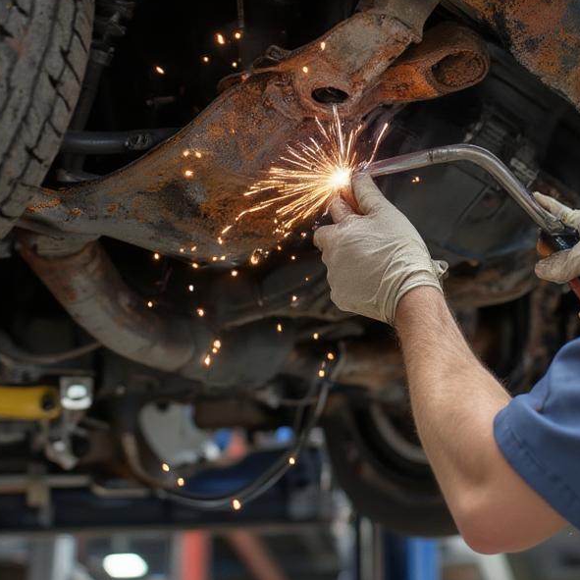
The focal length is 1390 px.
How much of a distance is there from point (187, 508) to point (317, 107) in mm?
2613

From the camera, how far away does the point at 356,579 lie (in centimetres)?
488

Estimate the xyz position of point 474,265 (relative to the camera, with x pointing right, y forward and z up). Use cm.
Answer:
(39, 292, 5)

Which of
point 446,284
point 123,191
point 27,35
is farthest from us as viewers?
point 446,284

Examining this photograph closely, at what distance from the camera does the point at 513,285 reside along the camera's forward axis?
9.55 feet

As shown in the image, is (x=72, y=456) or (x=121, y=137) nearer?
(x=121, y=137)

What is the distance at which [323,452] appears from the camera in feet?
15.2

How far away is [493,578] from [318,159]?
1063cm

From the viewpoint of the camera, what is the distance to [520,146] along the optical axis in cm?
256

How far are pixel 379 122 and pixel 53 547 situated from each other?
3.96 m

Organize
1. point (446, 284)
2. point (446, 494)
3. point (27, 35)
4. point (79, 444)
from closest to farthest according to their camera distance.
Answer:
1. point (446, 494)
2. point (27, 35)
3. point (446, 284)
4. point (79, 444)

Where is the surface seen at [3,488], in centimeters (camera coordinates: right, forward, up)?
(-82, 406, -57)

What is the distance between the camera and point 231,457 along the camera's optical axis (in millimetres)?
4417

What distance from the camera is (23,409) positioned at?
10.3 feet

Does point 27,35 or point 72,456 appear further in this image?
point 72,456

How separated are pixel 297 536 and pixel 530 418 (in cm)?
1245

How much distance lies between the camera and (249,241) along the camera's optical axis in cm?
244

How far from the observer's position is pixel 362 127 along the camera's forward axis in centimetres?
232

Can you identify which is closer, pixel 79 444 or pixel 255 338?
pixel 255 338

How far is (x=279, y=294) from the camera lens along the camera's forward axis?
2.67 metres

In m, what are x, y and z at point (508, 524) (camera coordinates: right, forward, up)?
(0.23, 1.48, -0.25)

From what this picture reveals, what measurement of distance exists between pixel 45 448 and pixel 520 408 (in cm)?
229

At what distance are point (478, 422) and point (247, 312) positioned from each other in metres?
1.25
